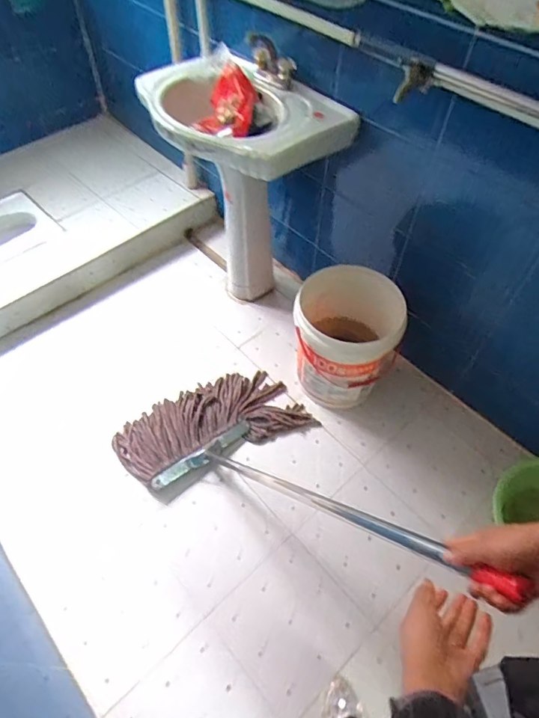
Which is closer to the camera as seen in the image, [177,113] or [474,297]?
[474,297]

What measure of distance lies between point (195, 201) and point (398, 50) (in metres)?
1.188

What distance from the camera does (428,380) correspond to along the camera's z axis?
5.114ft

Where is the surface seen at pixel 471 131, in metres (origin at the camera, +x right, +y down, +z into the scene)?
(0.451, -0.510, 1.019)

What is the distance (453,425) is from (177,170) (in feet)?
5.676

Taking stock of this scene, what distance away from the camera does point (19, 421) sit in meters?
1.553

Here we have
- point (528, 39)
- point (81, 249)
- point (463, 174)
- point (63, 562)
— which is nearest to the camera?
point (528, 39)

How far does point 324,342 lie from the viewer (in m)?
1.249

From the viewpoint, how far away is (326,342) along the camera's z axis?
125.0 centimetres

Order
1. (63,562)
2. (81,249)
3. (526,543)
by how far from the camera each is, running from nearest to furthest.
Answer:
1. (526,543)
2. (63,562)
3. (81,249)

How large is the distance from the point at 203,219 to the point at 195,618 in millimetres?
1584

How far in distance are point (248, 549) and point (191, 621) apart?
22.4 cm

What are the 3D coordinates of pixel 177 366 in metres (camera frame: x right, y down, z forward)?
(-0.327, 0.025, 1.624)

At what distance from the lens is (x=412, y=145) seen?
121.1 cm

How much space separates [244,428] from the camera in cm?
143.8

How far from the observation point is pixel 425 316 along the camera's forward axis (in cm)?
141.7

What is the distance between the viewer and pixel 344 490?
1363 mm

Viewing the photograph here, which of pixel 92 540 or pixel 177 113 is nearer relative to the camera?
pixel 92 540

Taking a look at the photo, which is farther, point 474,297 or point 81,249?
point 81,249

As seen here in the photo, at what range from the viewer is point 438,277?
133.3 cm

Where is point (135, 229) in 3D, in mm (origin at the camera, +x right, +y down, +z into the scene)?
(-587, -564, 1991)

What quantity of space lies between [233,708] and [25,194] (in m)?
2.217

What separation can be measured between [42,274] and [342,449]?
4.637 ft
